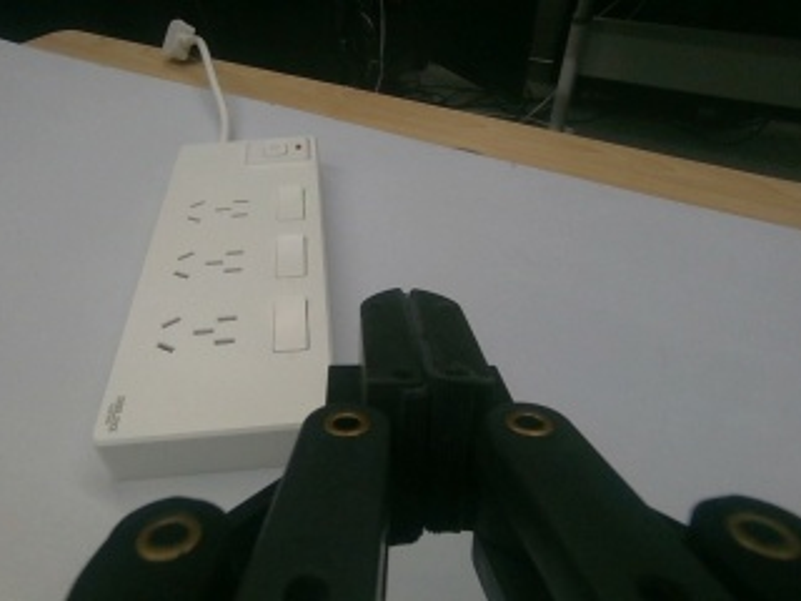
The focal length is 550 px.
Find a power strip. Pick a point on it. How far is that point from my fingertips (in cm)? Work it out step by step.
Where the fingertips would meet: pixel (390, 332), depth ~ 11.2 cm
Power strip: pixel (216, 381), depth ~ 20.5 cm
Forward = object depth - fingertip depth = 20.5 - 11.2 = 9.3 cm
Right of the fingertips ~ -5.8 cm
Down from the fingertips ~ 2.4 cm
Straight-line distance = sqrt(forward**2 + right**2 + down**2) = sqrt(9.3**2 + (-5.8)**2 + 2.4**2) = 11.2 cm
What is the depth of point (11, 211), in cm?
33.4
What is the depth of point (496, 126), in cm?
42.7
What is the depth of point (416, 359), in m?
0.082
